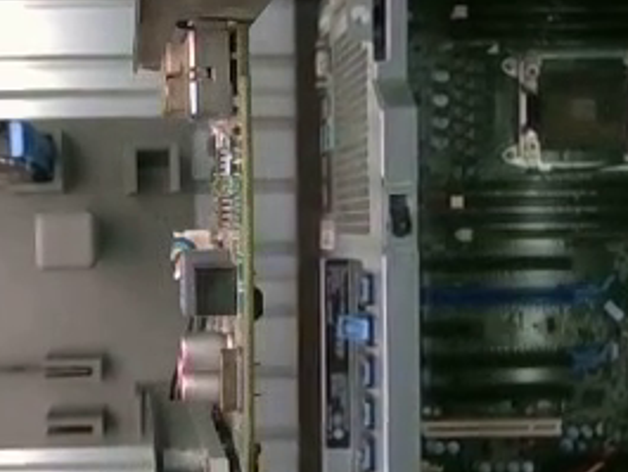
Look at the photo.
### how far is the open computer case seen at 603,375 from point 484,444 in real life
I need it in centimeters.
8.7

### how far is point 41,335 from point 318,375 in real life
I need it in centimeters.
17.7

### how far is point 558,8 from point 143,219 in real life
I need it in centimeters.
29.1

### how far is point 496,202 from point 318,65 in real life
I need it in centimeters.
14.1

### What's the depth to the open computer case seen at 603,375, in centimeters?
62.1

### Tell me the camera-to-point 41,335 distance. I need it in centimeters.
57.3

